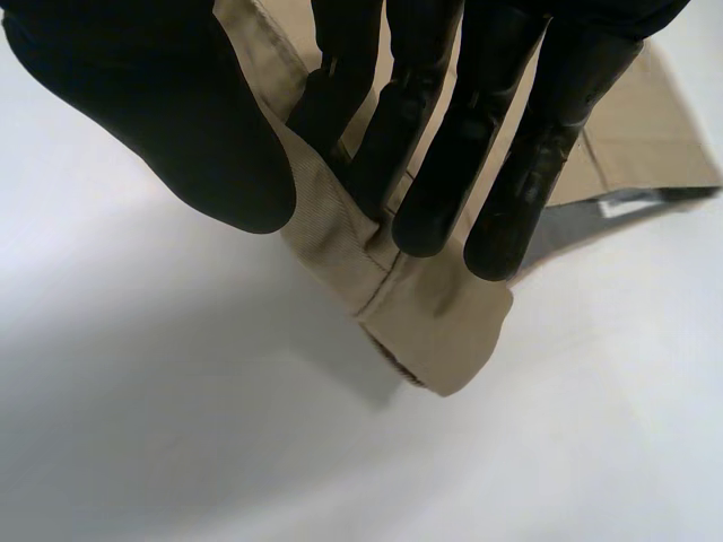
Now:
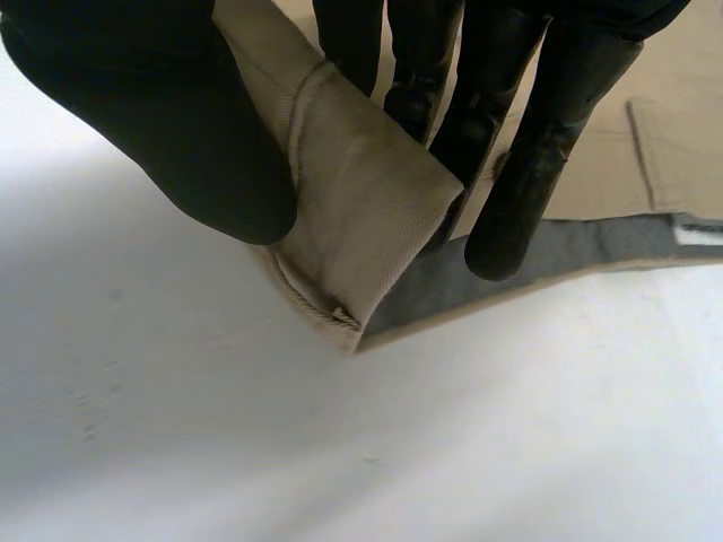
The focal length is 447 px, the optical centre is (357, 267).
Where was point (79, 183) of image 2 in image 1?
[162, 331]
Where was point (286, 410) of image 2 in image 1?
[323, 520]
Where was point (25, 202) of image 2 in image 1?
[121, 349]
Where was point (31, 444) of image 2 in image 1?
out of view
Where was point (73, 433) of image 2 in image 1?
out of view
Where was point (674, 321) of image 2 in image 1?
[638, 425]
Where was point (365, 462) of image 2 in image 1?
out of view
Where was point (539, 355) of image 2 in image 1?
[526, 461]
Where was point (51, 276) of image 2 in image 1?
[139, 411]
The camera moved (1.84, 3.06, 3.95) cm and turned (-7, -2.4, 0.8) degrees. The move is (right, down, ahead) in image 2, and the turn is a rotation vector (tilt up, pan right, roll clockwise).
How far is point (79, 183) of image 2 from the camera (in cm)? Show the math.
Match in image 1: (162, 331)
Lens distortion: small
Corrected for the turn = (162, 331) rotated by (7, 2.4, -0.8) degrees = (186, 278)
Shift in x = 186 - 79 = 107 px
Pixels from centre = 186 - 357 = -171 px
Depth = (focal length * move right - pixels from centre * move ahead) / shift = (447 * 1.84 - (-171) * 3.95) / 107 = (822.48 - (-675.45)) / 107 = 1497.93 / 107 = 14.0 cm
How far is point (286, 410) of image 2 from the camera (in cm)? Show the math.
Match in image 1: (323, 520)
Lens distortion: small
Corrected for the turn = (323, 520) rotated by (7, 2.4, -0.8) degrees = (346, 452)
Shift in x = 346 - 286 = 60 px
Pixels from centre = 346 - 357 = -11 px
Depth = (focal length * move right - pixels from centre * move ahead) / shift = (447 * 1.84 - (-11) * 3.95) / 60 = (822.48 - (-43.45)) / 60 = 865.93 / 60 = 14.4 cm
